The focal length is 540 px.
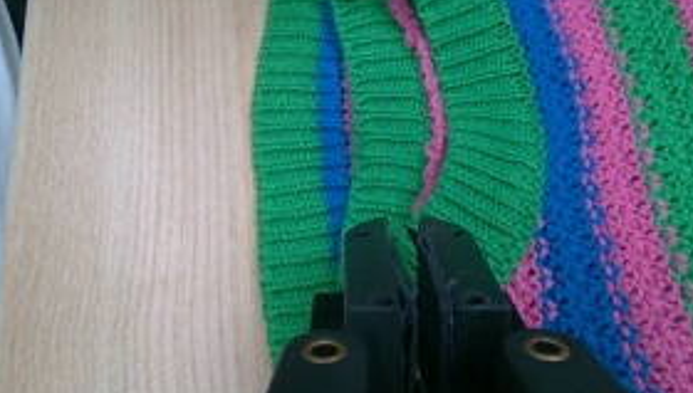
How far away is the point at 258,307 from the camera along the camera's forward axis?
11.5cm

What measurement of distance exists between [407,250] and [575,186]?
3.9cm

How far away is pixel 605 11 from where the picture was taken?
0.147 m

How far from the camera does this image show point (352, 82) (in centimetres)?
13.2

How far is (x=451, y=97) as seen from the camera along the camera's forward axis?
4.87 inches

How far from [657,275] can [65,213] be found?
128 millimetres

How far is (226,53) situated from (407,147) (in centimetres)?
6.5

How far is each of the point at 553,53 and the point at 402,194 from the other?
6.1 centimetres

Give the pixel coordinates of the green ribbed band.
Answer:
[481,114]

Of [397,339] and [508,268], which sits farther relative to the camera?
[508,268]

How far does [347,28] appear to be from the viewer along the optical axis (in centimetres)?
14.3

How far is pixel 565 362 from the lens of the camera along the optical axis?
0.064 m

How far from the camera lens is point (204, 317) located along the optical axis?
11.9 cm

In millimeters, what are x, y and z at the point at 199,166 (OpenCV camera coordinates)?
(-37, -7, 136)

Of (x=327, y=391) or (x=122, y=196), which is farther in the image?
(x=122, y=196)

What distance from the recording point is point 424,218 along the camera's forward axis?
0.097 metres

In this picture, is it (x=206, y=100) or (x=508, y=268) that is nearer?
(x=508, y=268)

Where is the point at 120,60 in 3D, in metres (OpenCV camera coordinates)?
(-0.061, -0.037, 0.150)
